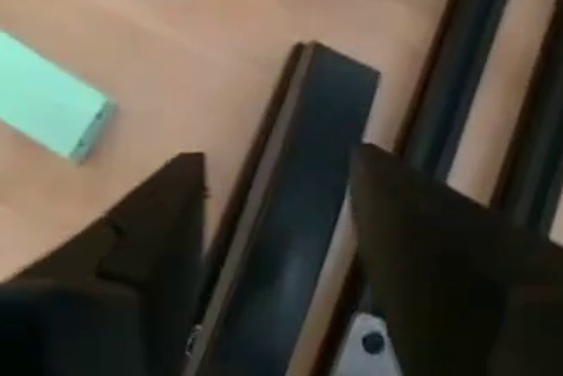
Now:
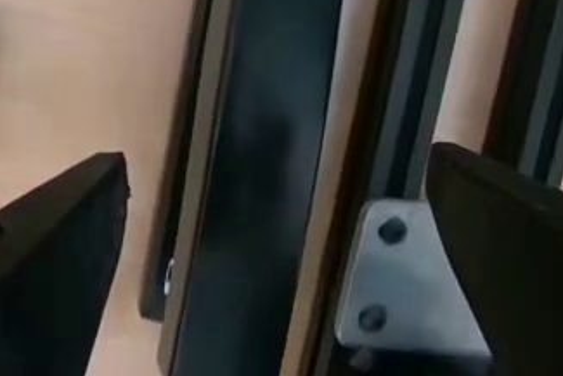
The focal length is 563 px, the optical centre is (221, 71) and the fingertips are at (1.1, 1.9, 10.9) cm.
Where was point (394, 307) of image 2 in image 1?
out of view
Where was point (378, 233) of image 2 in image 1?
[362, 341]
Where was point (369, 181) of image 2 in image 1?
[359, 301]
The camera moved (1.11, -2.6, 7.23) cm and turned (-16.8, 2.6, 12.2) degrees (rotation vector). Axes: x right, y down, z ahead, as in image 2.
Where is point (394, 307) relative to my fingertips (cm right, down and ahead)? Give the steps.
In image 1: out of view, so can't triangulate
Estimated depth ≈ 19.2 cm
Right of the camera = (x - centre x) × depth / focal length = (394 - 221) × 19.2 / 563 = 5.9 cm
Down from the camera = (y - centre y) × depth / focal length = (307 - 71) × 19.2 / 563 = 8.0 cm
Offset = (right, down, depth) - fingertips = (5.9, 8.0, 19.2) - (1.1, 1.9, 10.9) = (4.8, 6.1, 8.3) cm
Is that point where the fingertips would close? no
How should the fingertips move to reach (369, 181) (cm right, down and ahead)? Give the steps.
In image 1: (359, 301)
Lens distortion: small
Corrected for the turn = (359, 301) rotated by (16.8, -2.6, -12.2) degrees = (350, 96)
Parallax in y = 96 - 181 = -85 px
Pixels from centre = 96 - 71 = 25 px
Depth = (focal length × move down - pixels from centre × move ahead) / parallax = (563 × (-2.6) - 25 × 7.23) / (-85) = (-1463.8 - 180.75) / (-85) = -1644.55 / (-85) = 19.3 cm
Right of the camera = (x - centre x) × depth / focal length = (369 - 221) × 19.3 / 563 = 5.1 cm
Down from the camera = (y - centre y) × depth / focal length = (181 - 71) × 19.3 / 563 = 3.8 cm
Offset = (right, down, depth) - fingertips = (5.1, 3.8, 19.3) - (1.1, 1.9, 10.9) = (4.0, 1.9, 8.4) cm
Is that point where the fingertips would close? no
